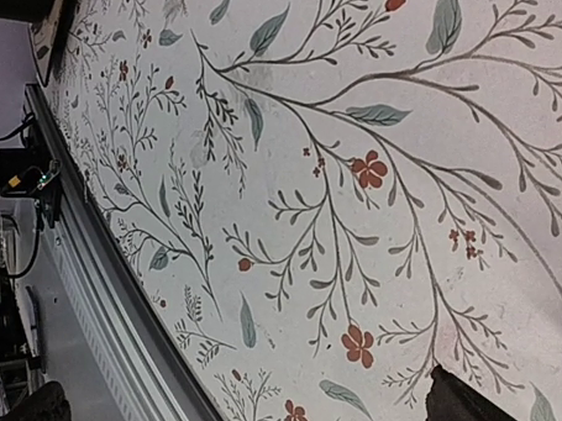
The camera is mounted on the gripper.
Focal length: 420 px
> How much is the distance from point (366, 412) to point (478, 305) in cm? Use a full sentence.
The 3D distance between point (366, 412) and point (478, 305) comes to 7.4 cm.
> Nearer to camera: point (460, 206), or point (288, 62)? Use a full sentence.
Between point (460, 206) and point (288, 62), the lens is nearest to point (460, 206).
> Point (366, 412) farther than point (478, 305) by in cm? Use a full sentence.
The front-to-back separation from point (478, 305) back to point (366, 412) is 3.7 cm.
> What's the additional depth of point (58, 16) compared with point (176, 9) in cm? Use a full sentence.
Point (58, 16) is more remote from the camera than point (176, 9) by 17.0 cm.
